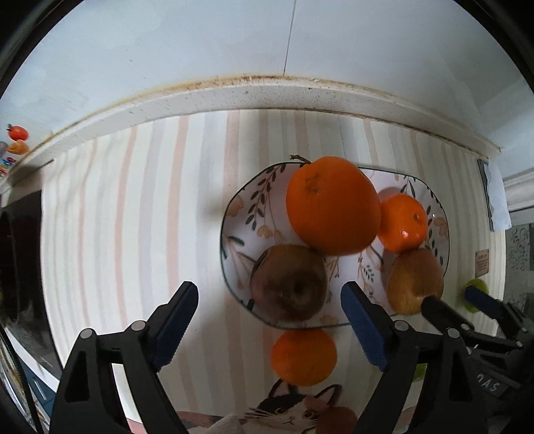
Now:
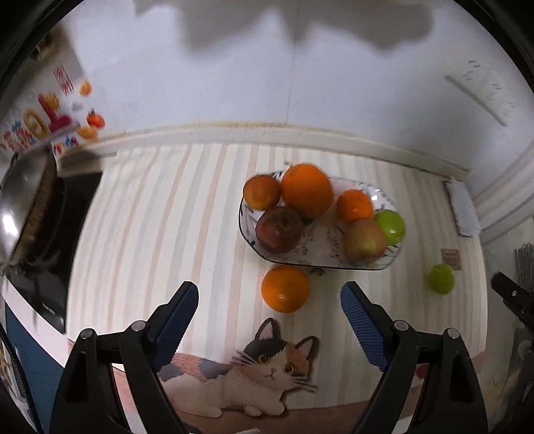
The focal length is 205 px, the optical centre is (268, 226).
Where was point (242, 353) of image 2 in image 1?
[256, 409]
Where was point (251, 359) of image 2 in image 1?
[267, 413]
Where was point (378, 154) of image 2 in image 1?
[415, 122]
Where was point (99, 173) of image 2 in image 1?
[40, 192]
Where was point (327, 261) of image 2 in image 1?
hidden
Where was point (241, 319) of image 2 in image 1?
[248, 381]
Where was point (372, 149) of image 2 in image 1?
[408, 115]
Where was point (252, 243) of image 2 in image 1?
[250, 304]
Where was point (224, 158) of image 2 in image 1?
[186, 142]
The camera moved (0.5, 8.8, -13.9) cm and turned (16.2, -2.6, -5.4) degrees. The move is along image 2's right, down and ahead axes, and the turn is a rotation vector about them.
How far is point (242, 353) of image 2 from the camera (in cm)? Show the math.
Match in image 1: (256, 409)
Lens distortion: too large to triangulate
Estimated depth ≈ 25.0 cm
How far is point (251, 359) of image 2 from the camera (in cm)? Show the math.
Match in image 1: (267, 413)
Lens distortion: too large to triangulate
Estimated depth ≈ 24.6 cm
